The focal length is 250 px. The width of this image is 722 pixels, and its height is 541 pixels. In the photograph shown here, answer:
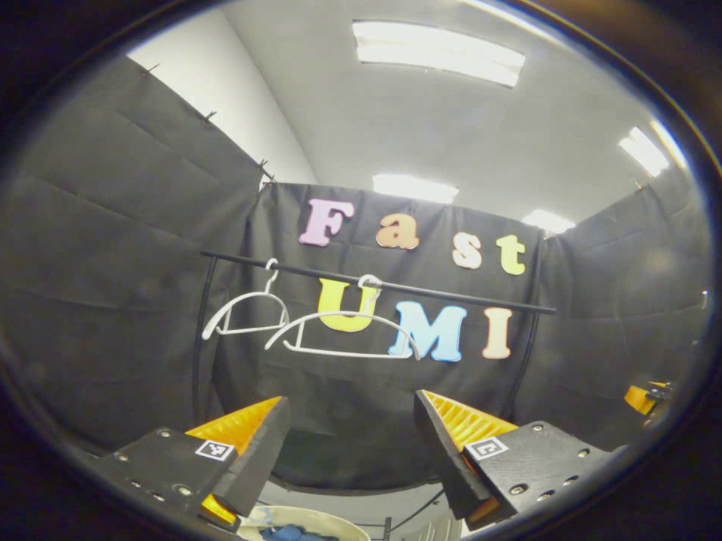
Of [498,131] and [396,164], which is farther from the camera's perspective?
[396,164]

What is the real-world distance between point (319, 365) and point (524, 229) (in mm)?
1454

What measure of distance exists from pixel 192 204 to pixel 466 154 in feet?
8.672

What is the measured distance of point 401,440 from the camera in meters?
0.912

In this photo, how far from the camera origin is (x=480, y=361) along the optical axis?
102.4cm

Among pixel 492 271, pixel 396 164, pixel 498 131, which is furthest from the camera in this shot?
pixel 396 164

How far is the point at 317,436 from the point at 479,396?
2.828 feet

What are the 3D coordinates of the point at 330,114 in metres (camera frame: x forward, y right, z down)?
(2.029, -0.297, -1.884)

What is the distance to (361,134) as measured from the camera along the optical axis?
7.533 ft

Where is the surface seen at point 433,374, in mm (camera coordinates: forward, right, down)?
(1015, 353, 562)

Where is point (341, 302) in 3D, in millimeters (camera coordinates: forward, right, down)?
(1203, -100, 184)

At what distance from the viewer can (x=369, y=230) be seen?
130.8 centimetres

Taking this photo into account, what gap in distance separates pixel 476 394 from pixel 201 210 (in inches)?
71.57

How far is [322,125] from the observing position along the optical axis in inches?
87.68

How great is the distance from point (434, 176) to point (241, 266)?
8.636 feet

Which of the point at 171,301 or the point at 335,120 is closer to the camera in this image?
the point at 171,301

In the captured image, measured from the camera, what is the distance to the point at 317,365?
1.043 m

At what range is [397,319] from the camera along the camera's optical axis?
45.01 inches

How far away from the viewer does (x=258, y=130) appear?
5.710 feet

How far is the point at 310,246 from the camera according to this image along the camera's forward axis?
1.315 m

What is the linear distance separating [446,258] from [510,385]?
0.885m

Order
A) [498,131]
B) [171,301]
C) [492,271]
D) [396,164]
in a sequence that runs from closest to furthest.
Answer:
[171,301] → [492,271] → [498,131] → [396,164]

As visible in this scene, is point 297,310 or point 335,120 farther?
point 335,120
